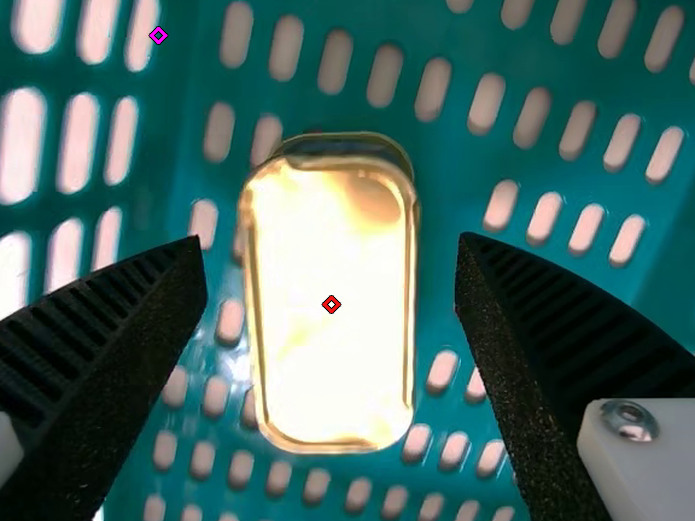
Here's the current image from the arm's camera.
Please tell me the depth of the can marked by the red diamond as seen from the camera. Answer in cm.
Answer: Close to 14.1 cm.
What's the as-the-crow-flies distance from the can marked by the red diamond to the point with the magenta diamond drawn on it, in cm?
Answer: Roughly 10.3 cm in a straight line.
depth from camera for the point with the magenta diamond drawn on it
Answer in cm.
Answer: It's roughly 15.0 cm from the lens.
